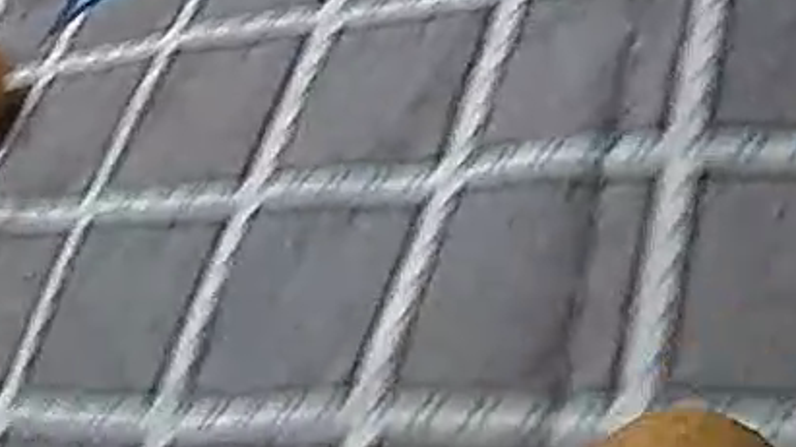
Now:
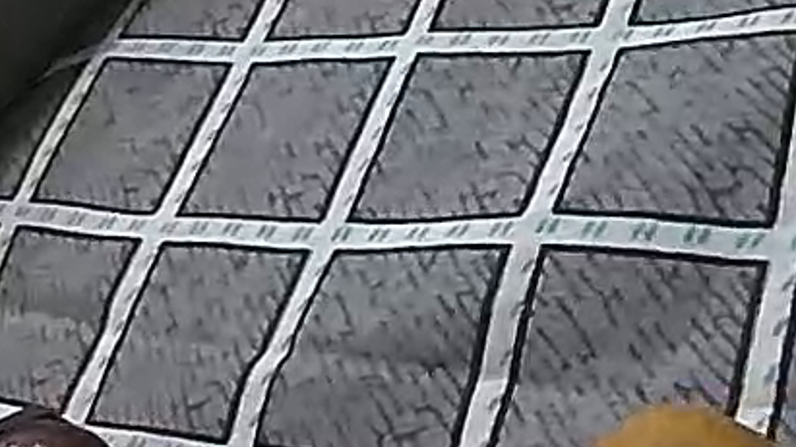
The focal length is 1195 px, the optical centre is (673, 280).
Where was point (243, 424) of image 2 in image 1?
out of view
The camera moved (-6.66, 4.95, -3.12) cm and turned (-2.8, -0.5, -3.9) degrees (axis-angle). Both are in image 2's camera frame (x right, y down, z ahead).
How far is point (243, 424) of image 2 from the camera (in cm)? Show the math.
In image 1: out of view, so can't triangulate
Estimated depth: about 17.6 cm
